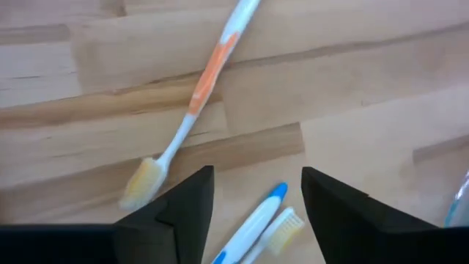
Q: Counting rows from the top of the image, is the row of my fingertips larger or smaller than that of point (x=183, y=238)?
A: smaller
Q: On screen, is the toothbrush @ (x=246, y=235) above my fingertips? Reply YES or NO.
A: NO
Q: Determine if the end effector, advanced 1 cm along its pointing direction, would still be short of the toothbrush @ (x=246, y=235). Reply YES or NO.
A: YES
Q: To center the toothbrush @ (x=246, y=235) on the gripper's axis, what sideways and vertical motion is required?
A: left by 0.4 cm, then down by 6.1 cm
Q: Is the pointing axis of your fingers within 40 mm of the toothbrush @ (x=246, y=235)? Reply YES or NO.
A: NO
